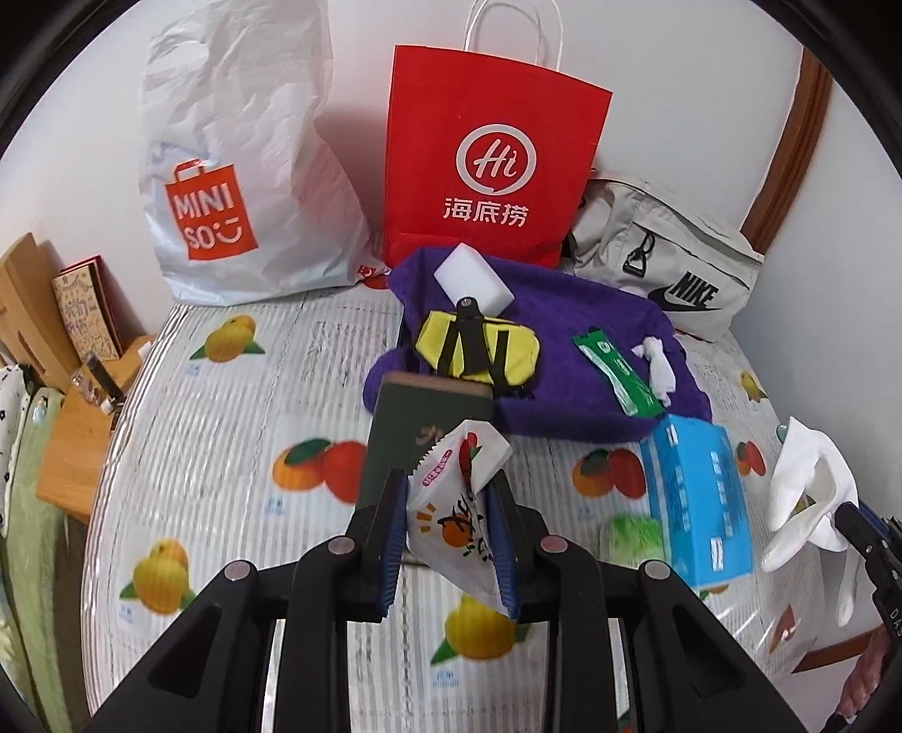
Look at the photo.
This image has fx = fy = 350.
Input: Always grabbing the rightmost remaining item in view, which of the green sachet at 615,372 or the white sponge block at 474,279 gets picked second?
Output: the white sponge block
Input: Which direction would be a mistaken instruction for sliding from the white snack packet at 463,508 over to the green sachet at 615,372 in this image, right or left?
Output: left
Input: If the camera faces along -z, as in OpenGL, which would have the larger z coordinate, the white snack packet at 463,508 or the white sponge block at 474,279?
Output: the white snack packet
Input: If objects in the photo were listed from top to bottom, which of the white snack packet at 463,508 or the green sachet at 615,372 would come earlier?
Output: the green sachet
